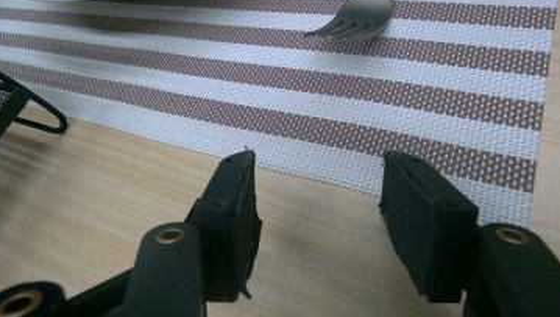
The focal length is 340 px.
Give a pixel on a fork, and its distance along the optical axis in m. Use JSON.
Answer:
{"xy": [361, 8], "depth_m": 0.150}

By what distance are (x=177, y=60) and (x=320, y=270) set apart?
128 mm

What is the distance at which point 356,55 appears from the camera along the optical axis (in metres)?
0.145

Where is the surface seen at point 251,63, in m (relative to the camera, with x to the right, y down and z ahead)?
(-0.013, -0.045, 0.160)

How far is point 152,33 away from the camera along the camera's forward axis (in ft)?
0.630

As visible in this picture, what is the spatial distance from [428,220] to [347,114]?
0.232ft

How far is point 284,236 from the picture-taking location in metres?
0.119

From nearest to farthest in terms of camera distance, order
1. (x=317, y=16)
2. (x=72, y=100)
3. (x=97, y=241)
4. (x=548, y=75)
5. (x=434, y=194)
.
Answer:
1. (x=434, y=194)
2. (x=548, y=75)
3. (x=97, y=241)
4. (x=317, y=16)
5. (x=72, y=100)

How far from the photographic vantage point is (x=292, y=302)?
10.9cm

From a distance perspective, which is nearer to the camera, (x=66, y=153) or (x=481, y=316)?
(x=481, y=316)

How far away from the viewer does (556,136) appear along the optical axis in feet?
0.356

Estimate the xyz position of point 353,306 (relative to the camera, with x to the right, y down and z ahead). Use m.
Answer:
(0.023, 0.046, 0.104)

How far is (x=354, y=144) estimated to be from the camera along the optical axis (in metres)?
0.127

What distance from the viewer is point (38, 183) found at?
0.539ft

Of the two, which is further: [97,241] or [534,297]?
[97,241]

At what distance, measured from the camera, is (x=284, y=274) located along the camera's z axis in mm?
114

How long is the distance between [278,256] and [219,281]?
4.6 centimetres
